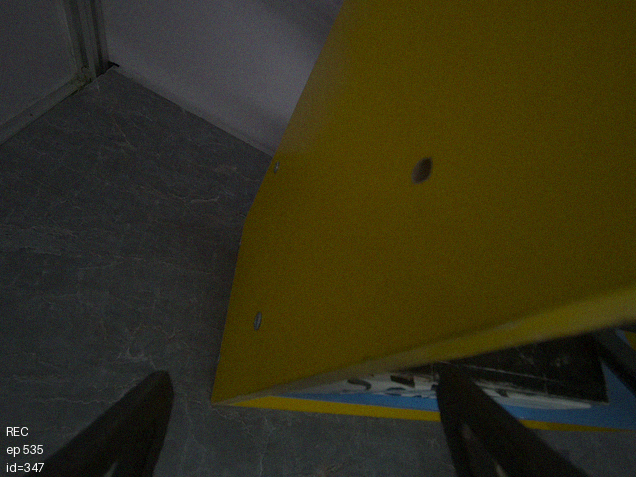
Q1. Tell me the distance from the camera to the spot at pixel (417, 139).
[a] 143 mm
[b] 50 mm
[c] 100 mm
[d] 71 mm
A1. d

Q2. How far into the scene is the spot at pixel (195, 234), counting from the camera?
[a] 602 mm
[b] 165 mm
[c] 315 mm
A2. c

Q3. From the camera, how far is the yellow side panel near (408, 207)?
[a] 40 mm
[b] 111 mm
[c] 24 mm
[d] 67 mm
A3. d

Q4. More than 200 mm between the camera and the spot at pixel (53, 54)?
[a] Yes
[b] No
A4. a

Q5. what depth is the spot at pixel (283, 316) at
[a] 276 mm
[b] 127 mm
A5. b

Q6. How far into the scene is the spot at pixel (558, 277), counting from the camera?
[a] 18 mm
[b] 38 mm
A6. b

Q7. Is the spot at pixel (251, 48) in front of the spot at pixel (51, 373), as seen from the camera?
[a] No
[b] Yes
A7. a

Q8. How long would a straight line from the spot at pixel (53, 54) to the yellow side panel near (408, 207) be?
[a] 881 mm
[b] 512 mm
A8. b

